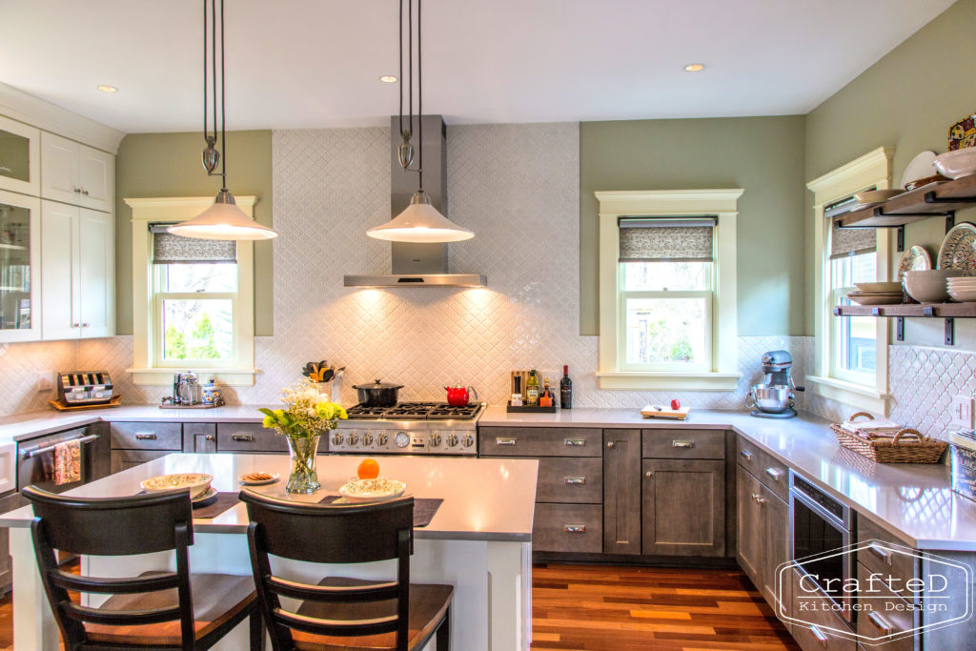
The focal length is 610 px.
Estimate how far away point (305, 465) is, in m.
2.273
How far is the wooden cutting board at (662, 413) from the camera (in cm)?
392.8
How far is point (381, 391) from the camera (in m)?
4.270
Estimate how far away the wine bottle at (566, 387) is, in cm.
436.7
